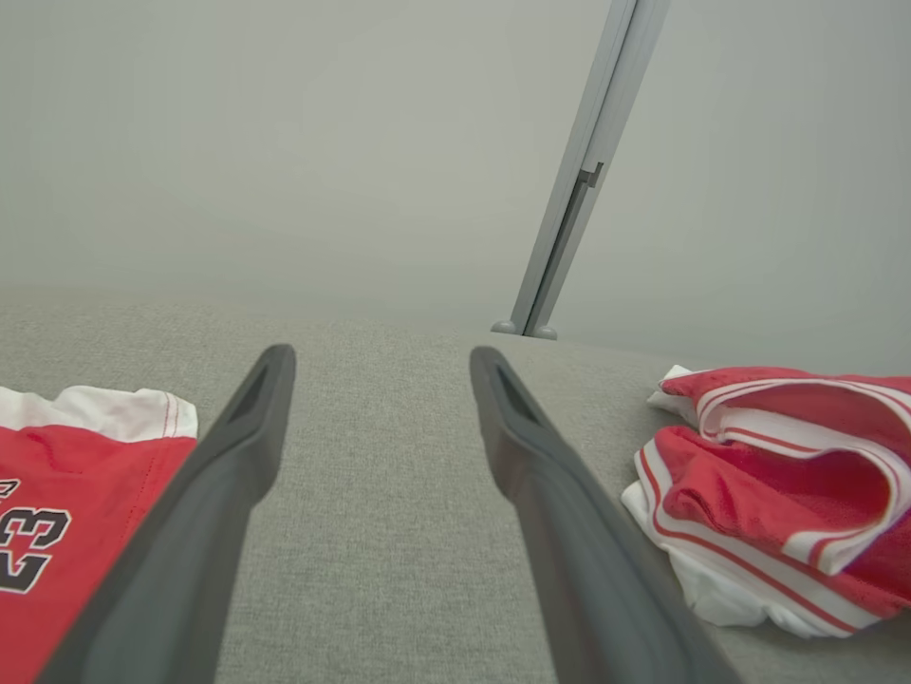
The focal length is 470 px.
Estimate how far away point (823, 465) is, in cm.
21.5
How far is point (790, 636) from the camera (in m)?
0.209
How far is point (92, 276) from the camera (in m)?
0.724
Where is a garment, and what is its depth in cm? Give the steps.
Position in the image: (816, 484)
Endpoints: (815, 374), (815, 636)
Size in the image = 636 − 374 = 262 px
Actual size ≈ 11.8 cm
Distance = focal length × actual size ÷ size in the image = 470 × 11.8 ÷ 262 = 21.2 cm
